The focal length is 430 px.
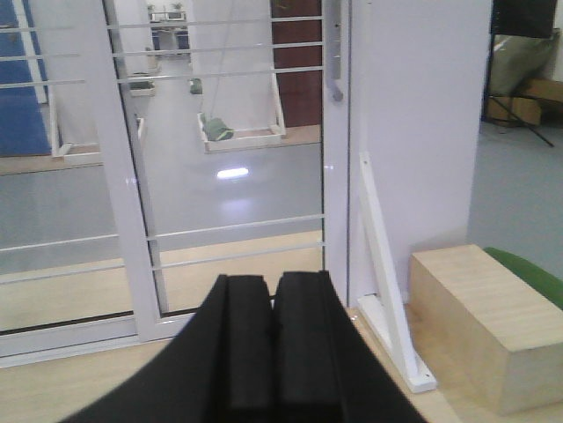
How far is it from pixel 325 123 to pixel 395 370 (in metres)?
0.727

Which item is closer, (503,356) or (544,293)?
(503,356)

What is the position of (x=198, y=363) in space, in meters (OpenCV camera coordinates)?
(-0.013, 0.031, 0.079)

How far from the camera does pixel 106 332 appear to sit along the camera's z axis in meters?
1.415

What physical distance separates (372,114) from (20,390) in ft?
4.368

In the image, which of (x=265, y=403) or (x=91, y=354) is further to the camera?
(x=91, y=354)

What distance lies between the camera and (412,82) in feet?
4.374

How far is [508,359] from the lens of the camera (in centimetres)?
104.8

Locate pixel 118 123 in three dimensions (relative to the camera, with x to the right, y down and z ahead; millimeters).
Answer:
(-415, -185, 1212)

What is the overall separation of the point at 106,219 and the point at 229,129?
0.458 metres

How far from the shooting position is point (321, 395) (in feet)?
0.246

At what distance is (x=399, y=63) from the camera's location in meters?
1.307

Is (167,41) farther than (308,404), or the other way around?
(167,41)

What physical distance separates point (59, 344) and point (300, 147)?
98.7cm

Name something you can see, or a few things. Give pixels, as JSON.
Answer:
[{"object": "door", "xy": [238, 176]}]

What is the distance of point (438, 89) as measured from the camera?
4.440ft

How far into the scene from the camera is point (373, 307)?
1510 mm

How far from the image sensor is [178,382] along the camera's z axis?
0.242 feet
